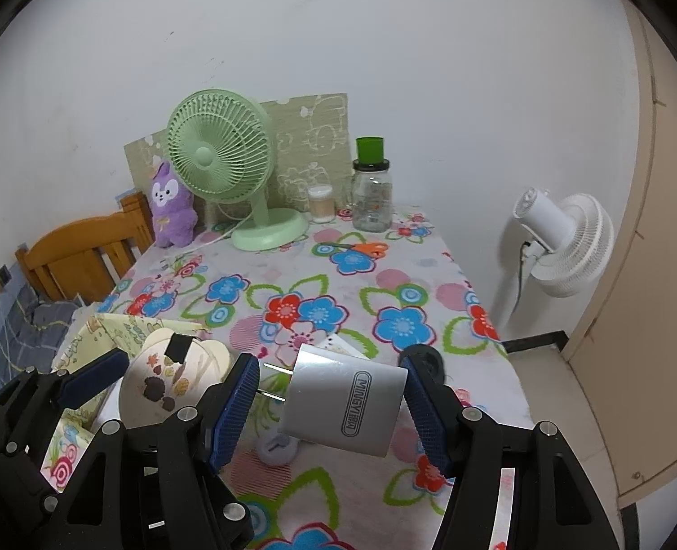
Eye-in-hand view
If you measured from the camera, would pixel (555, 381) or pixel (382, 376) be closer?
Looks like pixel (382, 376).
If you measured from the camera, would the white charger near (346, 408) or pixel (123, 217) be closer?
Looks like the white charger near (346, 408).
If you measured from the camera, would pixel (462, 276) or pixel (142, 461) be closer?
Looks like pixel (142, 461).
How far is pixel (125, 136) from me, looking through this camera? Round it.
51 cm.
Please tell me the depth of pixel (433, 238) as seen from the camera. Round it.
I'd estimate 53 cm.
